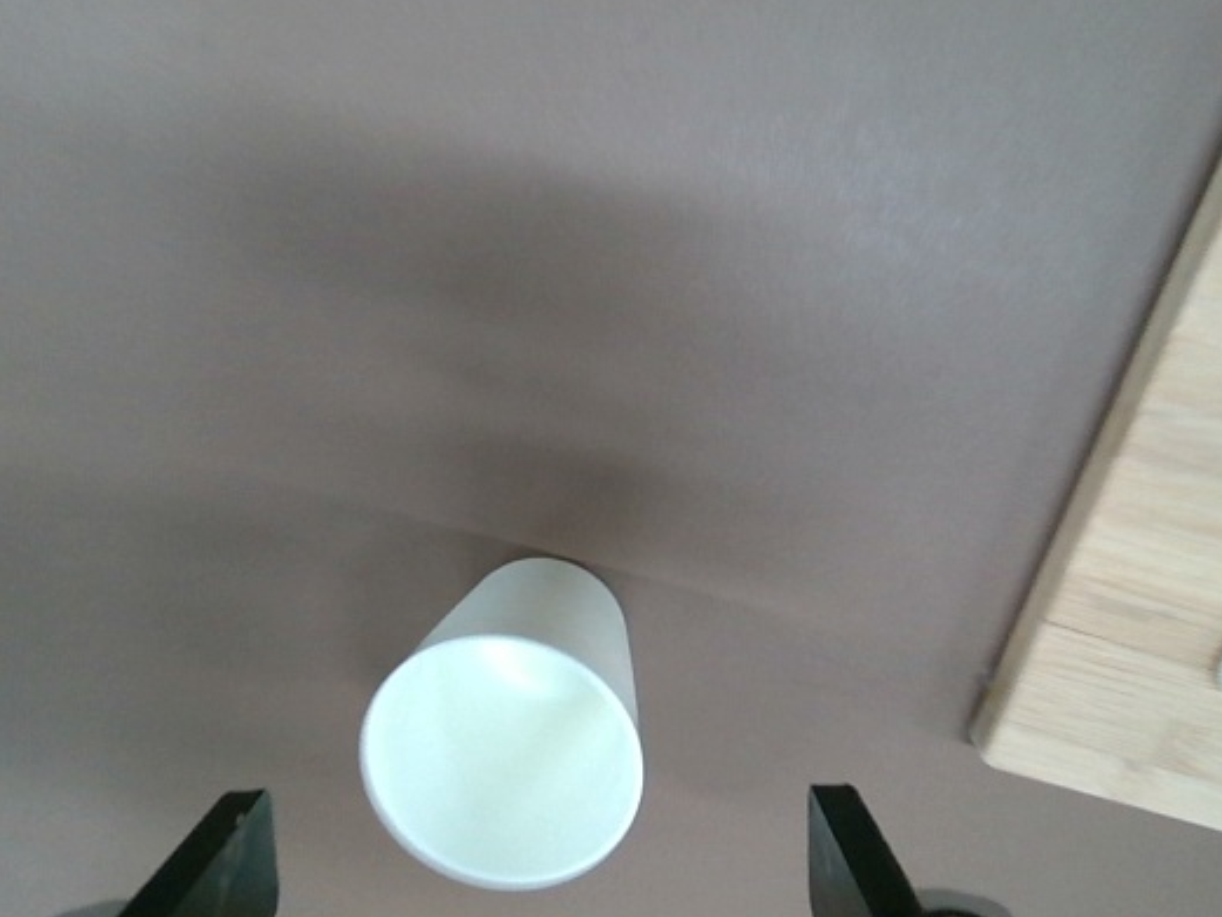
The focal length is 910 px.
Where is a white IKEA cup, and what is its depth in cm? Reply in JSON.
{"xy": [493, 707], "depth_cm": 30.9}
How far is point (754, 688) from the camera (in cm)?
31.4
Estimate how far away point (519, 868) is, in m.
0.255
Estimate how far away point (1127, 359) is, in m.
0.271
